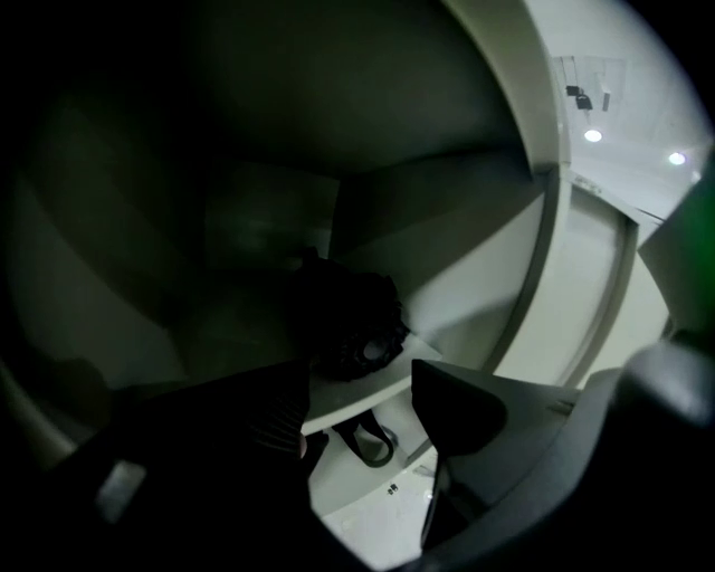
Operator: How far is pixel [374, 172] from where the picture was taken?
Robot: The z-distance from the camera to pixel [374, 172] is 27.7 cm.
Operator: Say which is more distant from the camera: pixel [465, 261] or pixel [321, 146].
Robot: Of pixel [465, 261] and pixel [321, 146], the camera is farther from pixel [321, 146].
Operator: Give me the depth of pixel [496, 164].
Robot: The depth of pixel [496, 164] is 11.6 cm.
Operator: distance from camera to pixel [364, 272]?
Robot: Pixel [364, 272] has a depth from the camera of 29.8 cm.
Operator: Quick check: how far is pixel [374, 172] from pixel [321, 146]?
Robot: The distance separating pixel [374, 172] and pixel [321, 146] is roughly 11.0 cm.
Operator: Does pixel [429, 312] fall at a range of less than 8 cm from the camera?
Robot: no
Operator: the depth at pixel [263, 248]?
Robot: Measured from the camera, pixel [263, 248] is 35.6 cm away.
